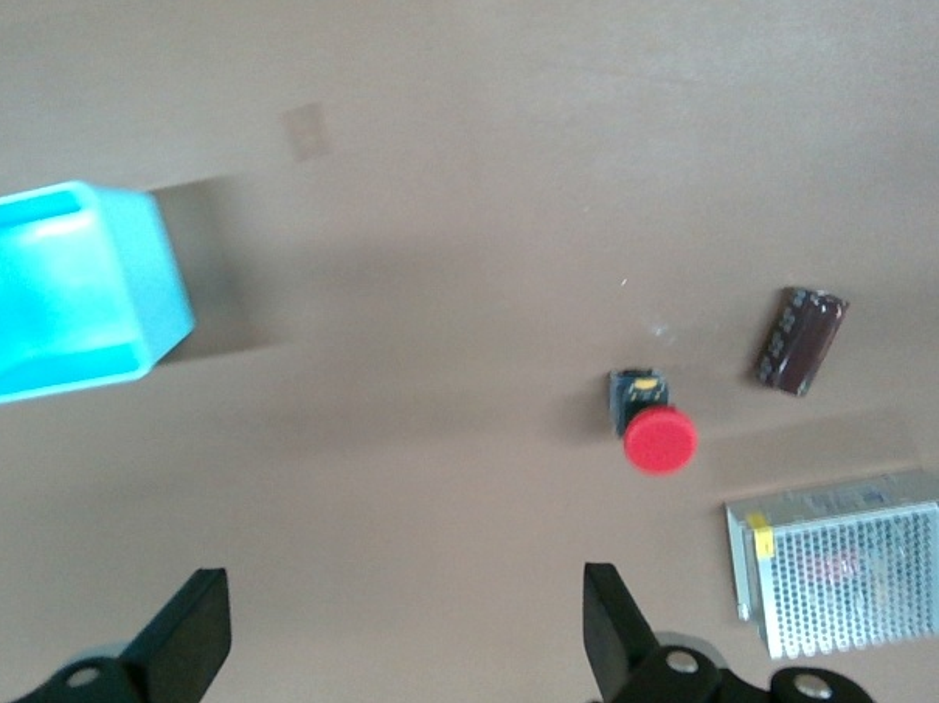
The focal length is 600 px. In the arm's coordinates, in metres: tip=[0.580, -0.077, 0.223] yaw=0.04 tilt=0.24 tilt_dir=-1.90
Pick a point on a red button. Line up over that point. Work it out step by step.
Red button: at (661, 435)
Going straight down, the gripper lands at: (462, 336)
Gap right in the image ≈ 0.111 m
Gap up in the image ≈ -0.032 m
Image right, in the arm's axes = (cos(yaw), sin(yaw)) = (cos(0.04), sin(0.04)) = (0.999, 0.040)
Image up, in the arm's axes = (-sin(yaw), cos(yaw)) = (-0.040, 0.999)
Move = gap right × image right + gap up × image up = 0.111 × (0.999, 0.040) + (-0.032) × (-0.040, 0.999) = (0.112, -0.028) m
Target = tip + move = (0.580, -0.077) + (0.112, -0.028) = (0.692, -0.105) m
Distance to move = √(0.112² + (-0.028)²) = 0.115 m
Already lined up (within 0.02 m)? 0.115 ≥ 0.02, so no
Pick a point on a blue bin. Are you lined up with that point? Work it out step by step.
Blue bin: at (67, 298)
Going straight down, the gripper lands at: (462, 336)
Gap right in the image ≈ -0.266 m
Gap up in the image ≈ 0.027 m
Image right, in the arm's axes = (cos(yaw), sin(yaw)) = (cos(0.04), sin(0.04)) = (0.999, 0.040)
Image up, in the arm's axes = (-sin(yaw), cos(yaw)) = (-0.040, 0.999)
Move = gap right × image right + gap up × image up = -0.266 × (0.999, 0.040) + 0.027 × (-0.040, 0.999) = (-0.267, 0.016) m
Target = tip + move = (0.580, -0.077) + (-0.267, 0.016) = (0.313, -0.061) m
Distance to move = √((-0.267)² + 0.016²) = 0.267 m
Lined up (within 0.02 m)? 0.267 ≥ 0.02, so no
